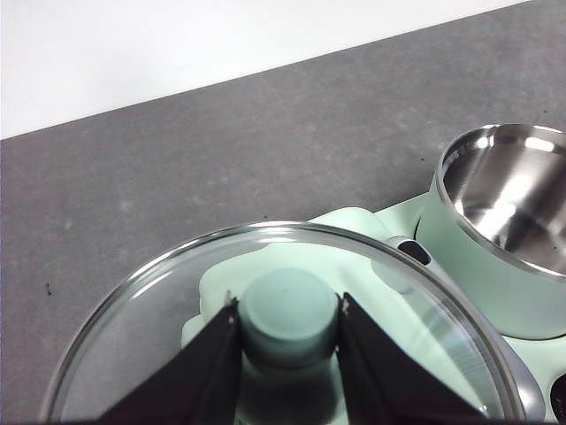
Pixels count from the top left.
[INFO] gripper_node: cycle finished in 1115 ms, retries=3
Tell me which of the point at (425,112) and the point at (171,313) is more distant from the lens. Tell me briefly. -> Farther: the point at (425,112)
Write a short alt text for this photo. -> A clear lid with a green knob is seen up close, with a pale green, metal-lined pot to the right on a dark grey surface.
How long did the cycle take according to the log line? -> The cycle took 1115 ms.
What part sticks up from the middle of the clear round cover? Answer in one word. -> Knob
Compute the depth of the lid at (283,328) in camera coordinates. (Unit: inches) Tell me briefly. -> The depth is 4.2 inches.
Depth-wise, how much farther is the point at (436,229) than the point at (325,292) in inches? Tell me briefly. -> 7.6 inches farther.
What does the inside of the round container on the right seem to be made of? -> Shiny metal
